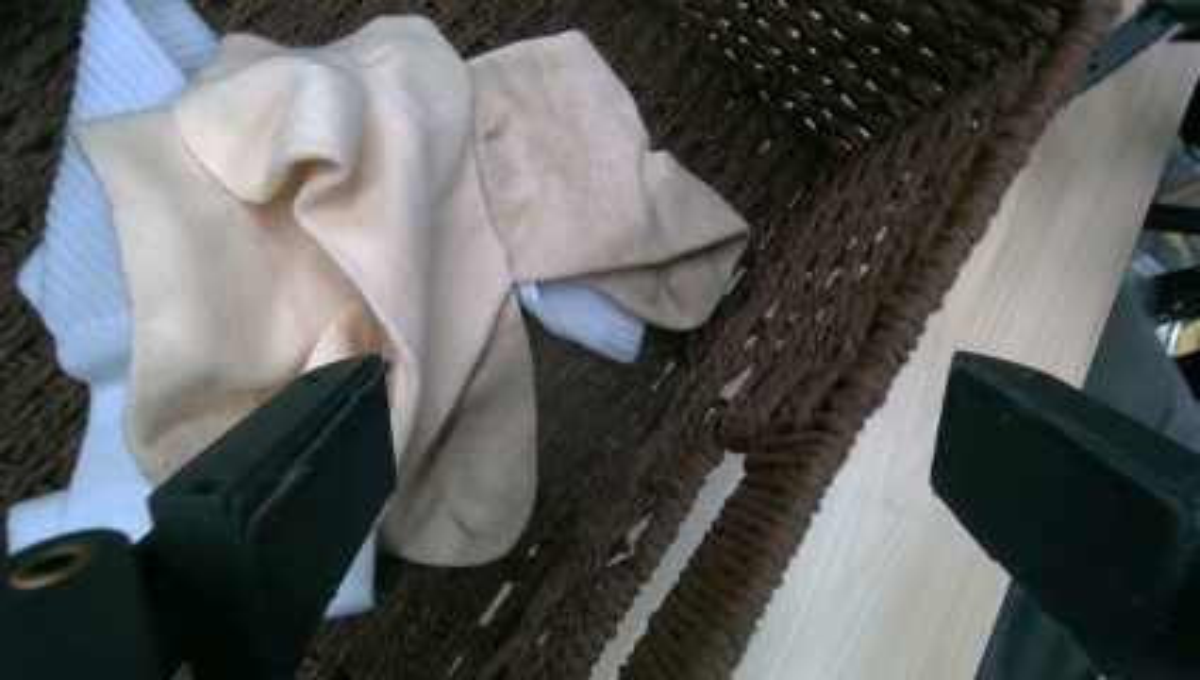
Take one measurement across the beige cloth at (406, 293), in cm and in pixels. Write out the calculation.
Actual size ~ 18.4 cm
Edges: (135, 327), (736, 253)
Apparent size = sqrt((736 - 135)**2 + (327 - 253)**2) = 606 px
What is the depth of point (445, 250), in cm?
19.3
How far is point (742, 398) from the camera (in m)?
0.163
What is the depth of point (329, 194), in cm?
14.3
